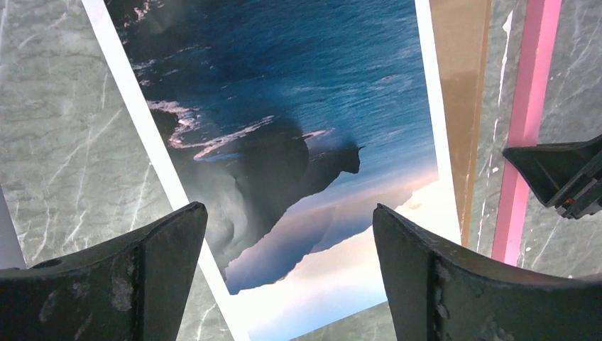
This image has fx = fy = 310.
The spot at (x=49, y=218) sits 27.8 centimeters from the camera.
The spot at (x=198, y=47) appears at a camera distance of 26.4 centimeters.
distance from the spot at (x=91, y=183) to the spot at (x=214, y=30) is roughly 17.8 centimeters
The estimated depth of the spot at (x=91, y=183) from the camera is 27.8 centimeters.
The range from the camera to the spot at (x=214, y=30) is 26.3 centimeters.
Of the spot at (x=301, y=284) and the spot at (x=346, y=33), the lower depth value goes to the spot at (x=346, y=33).
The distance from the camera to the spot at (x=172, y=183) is 29.4 centimeters.
